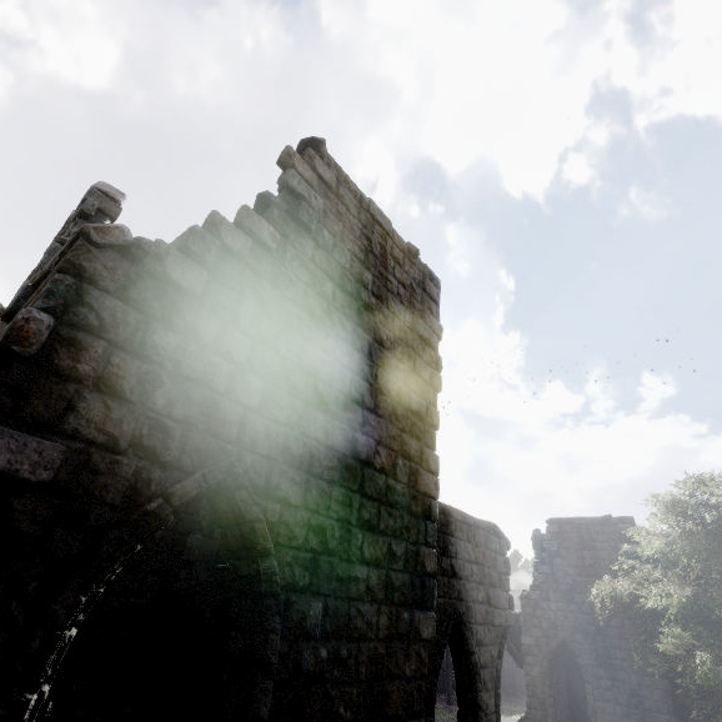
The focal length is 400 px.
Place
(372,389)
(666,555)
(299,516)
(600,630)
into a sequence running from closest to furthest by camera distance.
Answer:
(299,516)
(372,389)
(666,555)
(600,630)

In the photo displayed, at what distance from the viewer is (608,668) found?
1761 centimetres

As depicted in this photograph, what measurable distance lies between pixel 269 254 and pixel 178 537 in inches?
273

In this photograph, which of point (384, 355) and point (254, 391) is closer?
point (254, 391)

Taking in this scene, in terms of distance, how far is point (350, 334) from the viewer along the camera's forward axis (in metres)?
6.17

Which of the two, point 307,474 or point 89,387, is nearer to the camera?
point 89,387

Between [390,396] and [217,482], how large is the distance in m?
3.30

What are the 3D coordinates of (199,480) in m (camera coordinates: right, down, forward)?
(-1.50, 1.11, 3.73)

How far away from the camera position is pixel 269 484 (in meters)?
4.35

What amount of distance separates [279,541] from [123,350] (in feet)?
8.05

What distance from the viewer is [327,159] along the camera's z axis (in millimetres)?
6944

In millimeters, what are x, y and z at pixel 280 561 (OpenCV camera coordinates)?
(-847, 2120, 4206)

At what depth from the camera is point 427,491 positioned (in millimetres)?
6607

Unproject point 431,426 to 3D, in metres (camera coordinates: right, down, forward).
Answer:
(1.32, 1.22, 7.36)

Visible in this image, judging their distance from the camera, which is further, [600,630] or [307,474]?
[600,630]

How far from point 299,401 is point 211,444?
128 centimetres

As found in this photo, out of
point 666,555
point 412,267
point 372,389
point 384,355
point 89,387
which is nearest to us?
point 89,387

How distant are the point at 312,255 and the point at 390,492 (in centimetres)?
371

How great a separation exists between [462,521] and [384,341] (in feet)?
17.9

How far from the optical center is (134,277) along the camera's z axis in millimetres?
3819

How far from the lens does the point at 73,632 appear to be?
9.62 feet

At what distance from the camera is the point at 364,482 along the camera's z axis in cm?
553

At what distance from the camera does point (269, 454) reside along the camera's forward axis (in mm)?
4454
